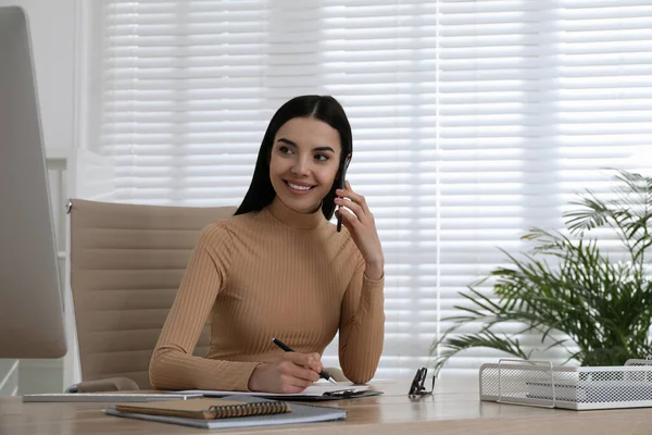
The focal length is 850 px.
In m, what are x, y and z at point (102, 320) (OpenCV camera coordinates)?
(-0.59, 0.27, 2.24)

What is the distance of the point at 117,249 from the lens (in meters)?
2.30

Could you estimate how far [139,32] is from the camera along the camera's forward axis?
12.4 feet

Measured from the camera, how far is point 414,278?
355cm

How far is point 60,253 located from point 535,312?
69.1 inches

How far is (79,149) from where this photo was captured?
2.97 metres

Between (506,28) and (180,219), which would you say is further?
(506,28)

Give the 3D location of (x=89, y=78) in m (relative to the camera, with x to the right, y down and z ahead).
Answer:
(-1.05, -0.62, 3.76)

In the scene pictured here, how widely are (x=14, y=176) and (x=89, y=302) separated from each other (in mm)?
1418

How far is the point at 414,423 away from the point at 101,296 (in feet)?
4.50

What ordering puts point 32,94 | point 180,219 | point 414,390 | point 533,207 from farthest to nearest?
point 533,207 > point 180,219 > point 414,390 > point 32,94

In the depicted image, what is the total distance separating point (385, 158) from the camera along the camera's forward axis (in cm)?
362

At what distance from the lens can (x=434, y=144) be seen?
359 cm

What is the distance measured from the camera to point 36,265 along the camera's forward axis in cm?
90

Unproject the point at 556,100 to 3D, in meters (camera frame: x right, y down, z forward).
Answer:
(0.97, -0.49, 3.54)

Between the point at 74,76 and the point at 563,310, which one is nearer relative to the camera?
the point at 563,310

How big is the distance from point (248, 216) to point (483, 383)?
817mm

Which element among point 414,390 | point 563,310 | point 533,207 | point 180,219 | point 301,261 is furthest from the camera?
point 533,207

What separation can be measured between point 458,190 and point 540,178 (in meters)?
0.34

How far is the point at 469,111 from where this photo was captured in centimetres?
360

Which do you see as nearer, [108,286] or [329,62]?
[108,286]

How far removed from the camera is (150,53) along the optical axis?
377 cm

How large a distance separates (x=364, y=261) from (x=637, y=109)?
1.98m
